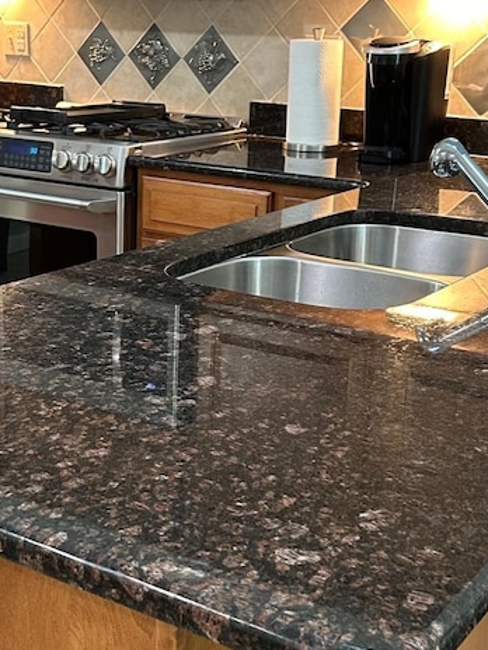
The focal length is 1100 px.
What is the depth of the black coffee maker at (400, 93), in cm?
303.5
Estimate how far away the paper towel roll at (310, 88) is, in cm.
309.0
